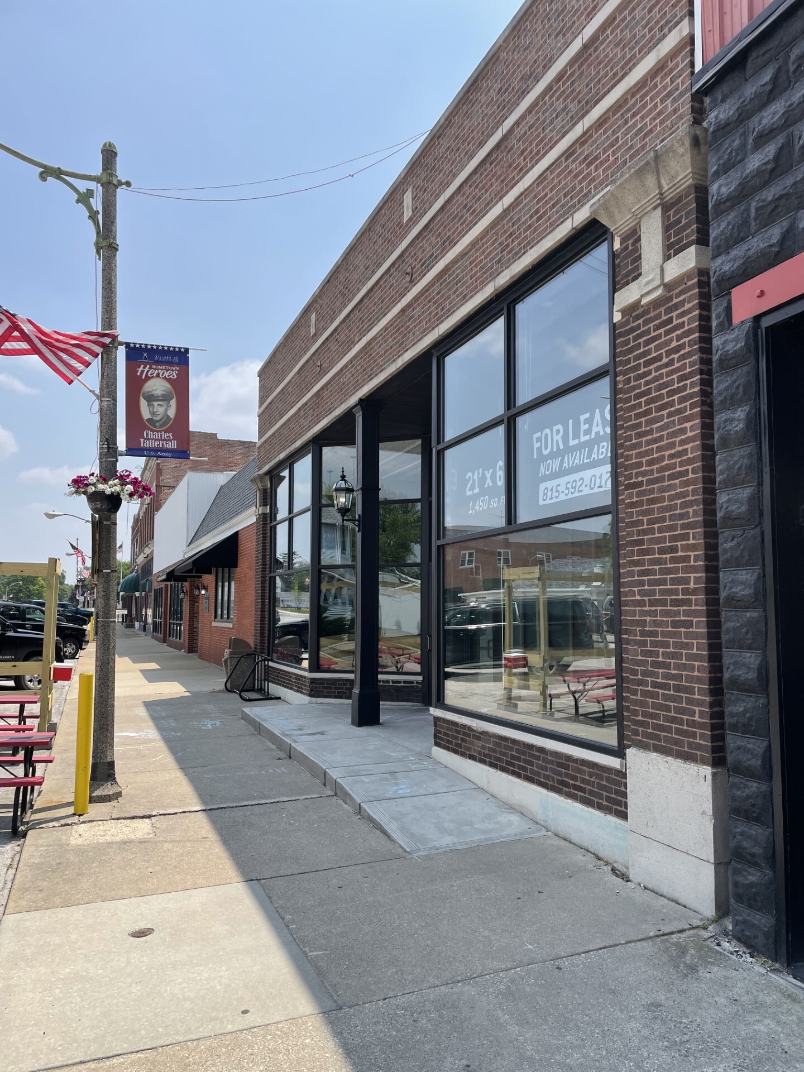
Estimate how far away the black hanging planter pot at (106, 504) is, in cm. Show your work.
Edges: (87, 501), (122, 501)
Physical size ~ 34.3 cm
Size in pixels = 122 - 87 = 35 px
Focal length ~ 770 px
Depth = focal length * physical size / size in pixels = 770 * 34.3 / 35 = 754.6 cm
